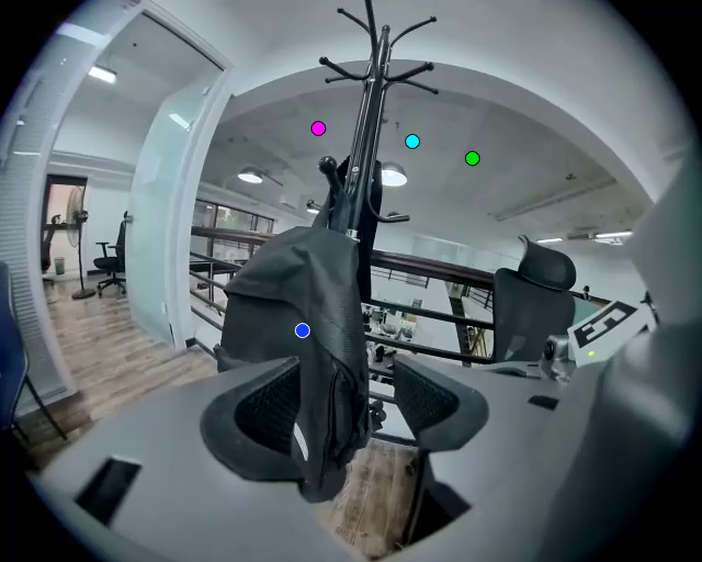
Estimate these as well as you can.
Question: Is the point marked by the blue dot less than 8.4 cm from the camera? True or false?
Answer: false

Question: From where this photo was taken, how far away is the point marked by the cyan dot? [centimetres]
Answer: 260 cm

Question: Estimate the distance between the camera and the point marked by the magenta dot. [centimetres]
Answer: 251 cm

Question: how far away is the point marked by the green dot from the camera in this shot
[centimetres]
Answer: 255 cm

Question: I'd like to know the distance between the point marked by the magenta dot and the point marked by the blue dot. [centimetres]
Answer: 378 cm

